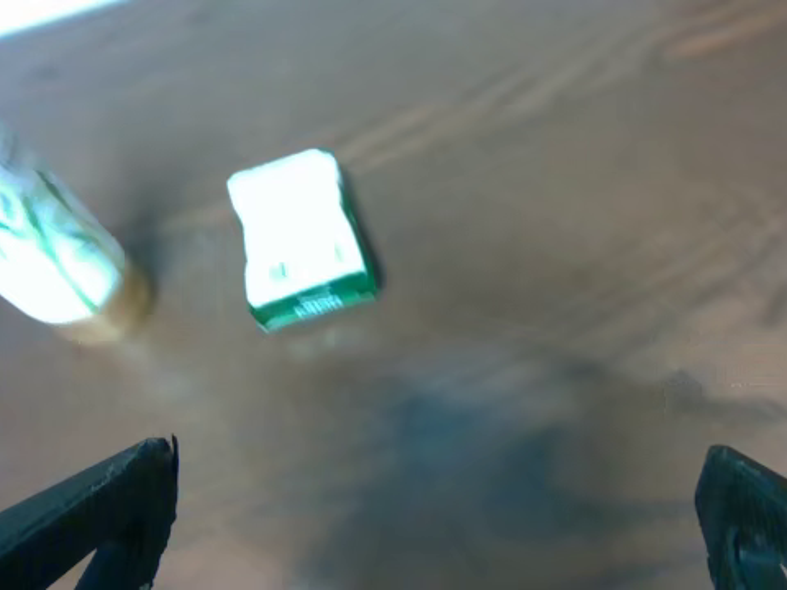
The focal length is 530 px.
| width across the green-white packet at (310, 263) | 53mm |
